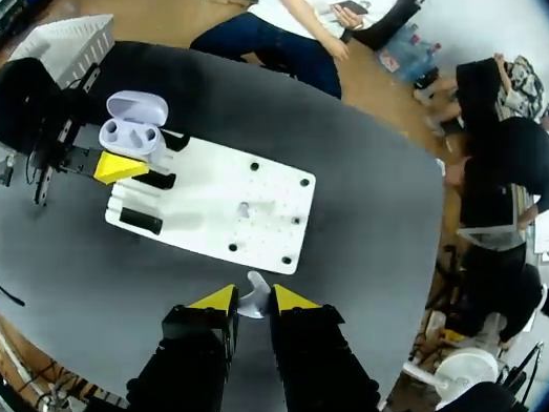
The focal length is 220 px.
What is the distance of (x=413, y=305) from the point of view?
39.4cm

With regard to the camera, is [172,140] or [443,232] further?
[443,232]

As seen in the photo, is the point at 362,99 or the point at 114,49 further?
the point at 362,99

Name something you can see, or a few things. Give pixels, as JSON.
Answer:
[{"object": "earbud", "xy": [254, 293]}]

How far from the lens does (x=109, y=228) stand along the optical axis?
0.265m

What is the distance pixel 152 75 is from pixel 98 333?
0.462 m

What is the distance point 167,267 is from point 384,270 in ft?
1.242

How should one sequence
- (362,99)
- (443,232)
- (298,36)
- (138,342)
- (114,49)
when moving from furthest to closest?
1. (443,232)
2. (362,99)
3. (298,36)
4. (114,49)
5. (138,342)

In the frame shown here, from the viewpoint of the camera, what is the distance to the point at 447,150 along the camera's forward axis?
1632 millimetres

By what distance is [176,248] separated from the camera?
0.952ft

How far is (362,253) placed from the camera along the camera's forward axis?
0.367 m

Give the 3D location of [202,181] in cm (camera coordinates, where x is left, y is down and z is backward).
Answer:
(10.3, -3.6, -30.5)

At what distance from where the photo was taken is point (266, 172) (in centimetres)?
33.1

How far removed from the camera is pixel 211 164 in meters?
0.311

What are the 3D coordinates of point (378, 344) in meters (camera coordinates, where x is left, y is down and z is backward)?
(-0.220, 0.283, -0.358)

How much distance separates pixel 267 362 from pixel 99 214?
356mm

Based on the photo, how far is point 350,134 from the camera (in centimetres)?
39.2

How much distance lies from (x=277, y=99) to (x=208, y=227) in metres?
0.247
